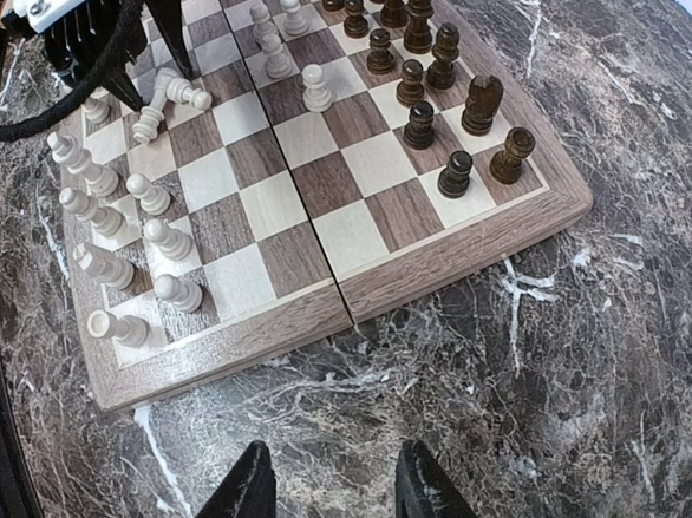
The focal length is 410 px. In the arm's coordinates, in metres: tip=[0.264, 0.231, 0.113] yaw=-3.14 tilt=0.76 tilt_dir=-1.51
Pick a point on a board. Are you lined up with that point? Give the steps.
Board: pixel (319, 221)
Spot straight below the gripper: (348, 420)
Gap right in the image ≈ -0.012 m
Gap up in the image ≈ 0.096 m
Image right, in the arm's axes = (cos(yaw), sin(yaw)) = (cos(-3.14), sin(-3.14)) = (-1.000, -0.002)
Image up, in the arm's axes = (-sin(yaw), cos(yaw)) = (0.002, -1.000)
Move = gap right × image right + gap up × image up = -0.012 × (-1.000, -0.002) + 0.096 × (0.002, -1.000) = (0.012, -0.096) m
Target = tip + move = (0.264, 0.231) + (0.012, -0.096) = (0.276, 0.135) m
Distance to move = √(0.012² + (-0.096)²) = 0.097 m
Lined up (within 0.02 m)? 0.097 ≥ 0.02, so no
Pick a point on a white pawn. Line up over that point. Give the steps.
White pawn: pixel (181, 294)
Spot straight below the gripper: (348, 420)
Gap right in the image ≈ -0.075 m
Gap up in the image ≈ 0.058 m
Image right, in the arm's axes = (cos(yaw), sin(yaw)) = (cos(-3.14), sin(-3.14)) = (-1.000, -0.002)
Image up, in the arm's axes = (-sin(yaw), cos(yaw)) = (0.002, -1.000)
Move = gap right × image right + gap up × image up = -0.075 × (-1.000, -0.002) + 0.058 × (0.002, -1.000) = (0.075, -0.058) m
Target = tip + move = (0.264, 0.231) + (0.075, -0.058) = (0.339, 0.173) m
Distance to move = √(0.075² + (-0.058)²) = 0.095 m
Lined up before moving (within 0.02 m)? 0.095 ≥ 0.02, so no
